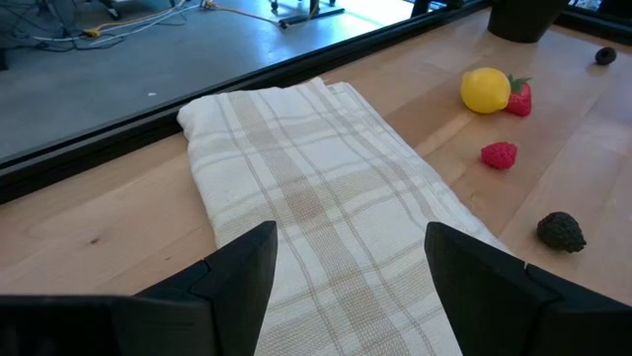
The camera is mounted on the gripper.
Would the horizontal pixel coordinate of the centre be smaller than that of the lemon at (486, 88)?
Yes.
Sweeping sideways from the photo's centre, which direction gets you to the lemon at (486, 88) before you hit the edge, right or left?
Right.
